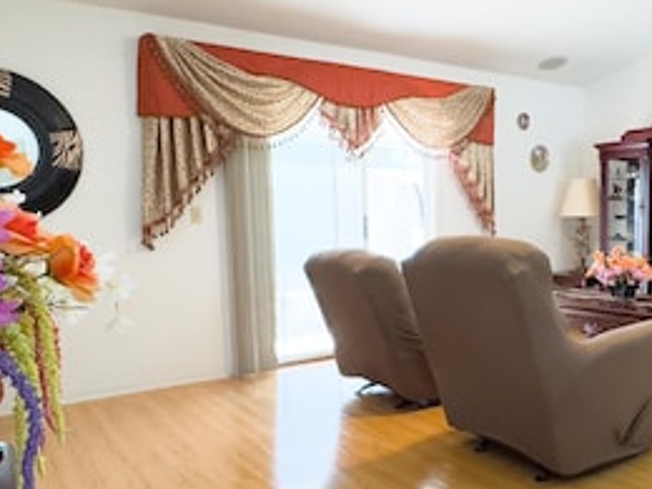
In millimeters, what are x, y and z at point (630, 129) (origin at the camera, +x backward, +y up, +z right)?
(-5478, 1041, 2758)

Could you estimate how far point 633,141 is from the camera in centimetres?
508

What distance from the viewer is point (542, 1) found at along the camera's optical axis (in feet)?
14.6

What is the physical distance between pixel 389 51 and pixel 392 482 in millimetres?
3525

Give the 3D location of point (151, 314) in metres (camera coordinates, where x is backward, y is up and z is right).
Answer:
(-4.43, -0.46, -1.03)

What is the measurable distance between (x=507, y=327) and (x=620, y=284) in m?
2.12

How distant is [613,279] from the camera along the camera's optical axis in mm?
3952

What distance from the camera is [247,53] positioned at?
455 centimetres

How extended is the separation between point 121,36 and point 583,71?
12.5 ft

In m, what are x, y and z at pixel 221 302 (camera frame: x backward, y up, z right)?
(-4.63, -0.40, -0.64)

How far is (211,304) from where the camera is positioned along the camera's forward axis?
4595 millimetres

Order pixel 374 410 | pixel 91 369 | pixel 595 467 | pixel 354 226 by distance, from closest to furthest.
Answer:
pixel 595 467
pixel 374 410
pixel 91 369
pixel 354 226

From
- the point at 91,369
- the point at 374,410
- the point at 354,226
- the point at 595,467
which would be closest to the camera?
the point at 595,467

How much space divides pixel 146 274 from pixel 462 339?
98.9 inches

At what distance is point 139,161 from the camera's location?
437 cm

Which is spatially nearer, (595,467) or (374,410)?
(595,467)

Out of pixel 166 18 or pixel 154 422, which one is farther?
pixel 166 18

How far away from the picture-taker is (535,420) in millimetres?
2364

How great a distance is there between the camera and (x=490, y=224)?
554 cm

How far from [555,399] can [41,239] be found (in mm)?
1929

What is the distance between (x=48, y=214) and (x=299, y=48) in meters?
1.98

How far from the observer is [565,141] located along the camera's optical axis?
6039 mm

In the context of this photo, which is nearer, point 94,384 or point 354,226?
point 94,384
